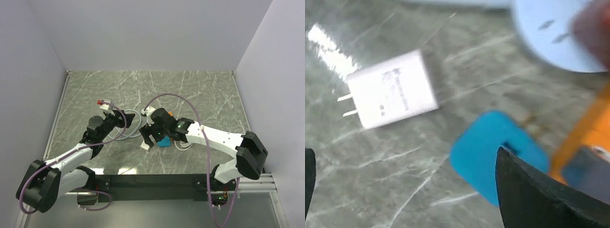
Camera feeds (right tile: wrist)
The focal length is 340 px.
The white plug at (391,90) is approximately 6cm in width.
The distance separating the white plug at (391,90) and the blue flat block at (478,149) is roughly 8cm.
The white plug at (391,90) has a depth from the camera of 25cm.
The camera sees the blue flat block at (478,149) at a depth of 25cm.
